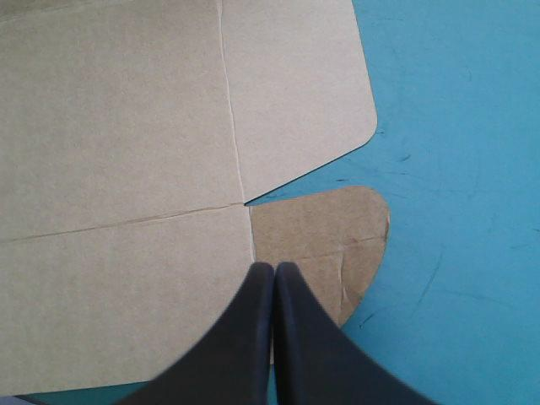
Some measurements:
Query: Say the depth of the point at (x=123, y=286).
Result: 26.3 centimeters
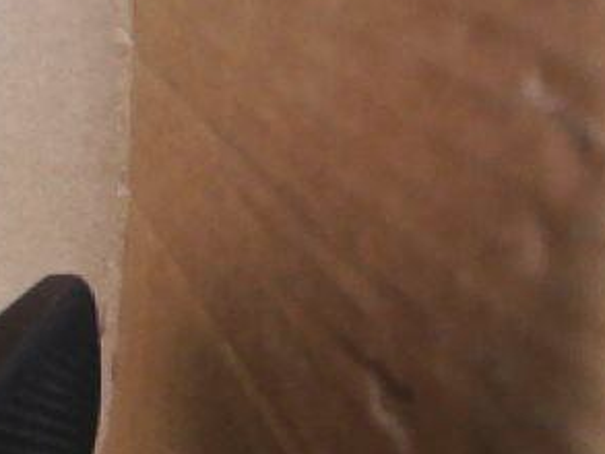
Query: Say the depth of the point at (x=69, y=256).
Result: 17.8 centimeters
